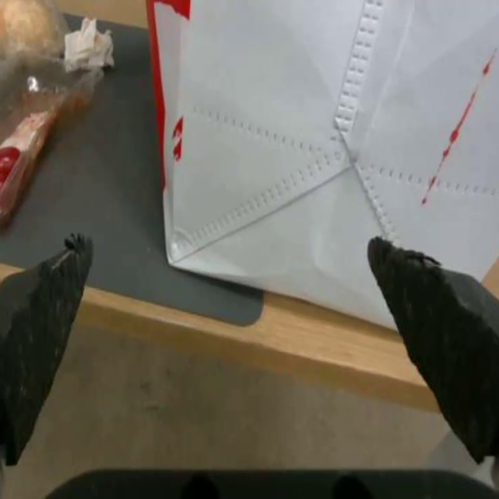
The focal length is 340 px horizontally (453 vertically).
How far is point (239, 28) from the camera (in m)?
0.175
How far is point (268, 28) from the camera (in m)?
0.170
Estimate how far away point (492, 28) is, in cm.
14.6
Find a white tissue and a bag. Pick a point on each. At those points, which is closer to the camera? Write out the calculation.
White tissue: pixel (89, 47), depth ≈ 41.1 cm
Bag: pixel (327, 125), depth ≈ 18.2 cm
Comparison: 18.2 < 41.1
Answer: bag
